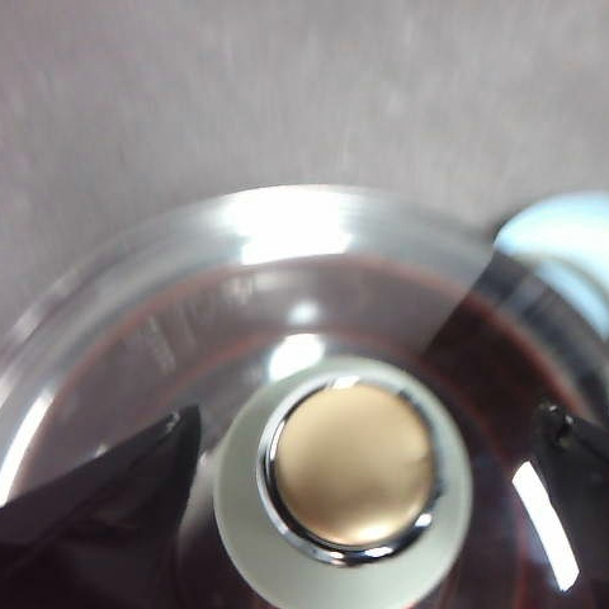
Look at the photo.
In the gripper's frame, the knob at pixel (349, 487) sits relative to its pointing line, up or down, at 0.5 inches down.
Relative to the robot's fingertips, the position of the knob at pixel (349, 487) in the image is lower.
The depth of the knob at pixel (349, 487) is 5.1 inches.
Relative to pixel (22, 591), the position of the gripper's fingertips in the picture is higher.
